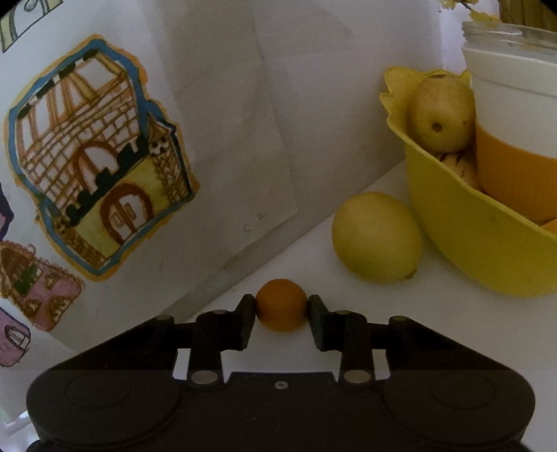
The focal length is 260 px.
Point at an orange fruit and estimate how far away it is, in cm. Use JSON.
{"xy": [281, 304], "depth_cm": 13.6}
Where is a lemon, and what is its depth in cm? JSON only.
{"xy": [376, 236], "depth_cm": 14.4}
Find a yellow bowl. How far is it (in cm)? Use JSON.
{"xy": [470, 236], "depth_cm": 11.0}
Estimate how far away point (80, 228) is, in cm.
9.9
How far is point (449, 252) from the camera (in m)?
0.14
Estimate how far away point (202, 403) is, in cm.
4.6
